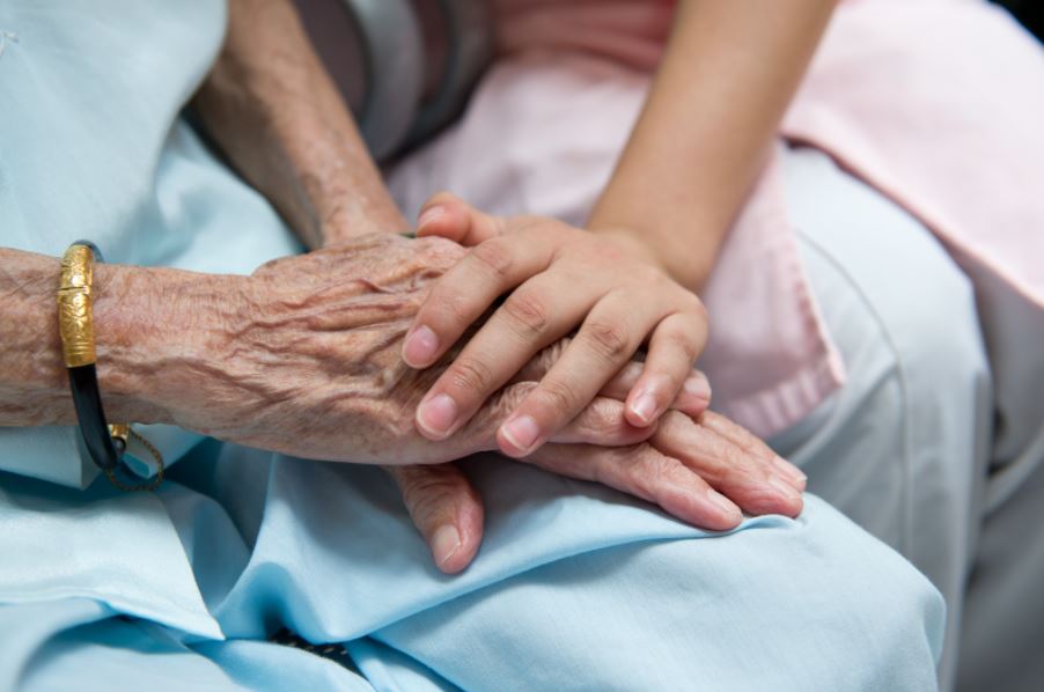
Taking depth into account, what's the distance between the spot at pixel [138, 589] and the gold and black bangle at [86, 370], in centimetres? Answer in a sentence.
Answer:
From the spot at pixel [138, 589] to the gold and black bangle at [86, 370] it is 5.9 cm.
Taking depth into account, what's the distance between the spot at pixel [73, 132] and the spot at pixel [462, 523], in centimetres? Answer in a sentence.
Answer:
From the spot at pixel [73, 132] to the spot at pixel [462, 523] it is 16.6 cm.
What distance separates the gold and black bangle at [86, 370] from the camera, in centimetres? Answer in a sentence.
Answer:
The camera sees the gold and black bangle at [86, 370] at a depth of 39.1 cm.
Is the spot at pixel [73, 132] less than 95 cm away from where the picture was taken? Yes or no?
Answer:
Yes.
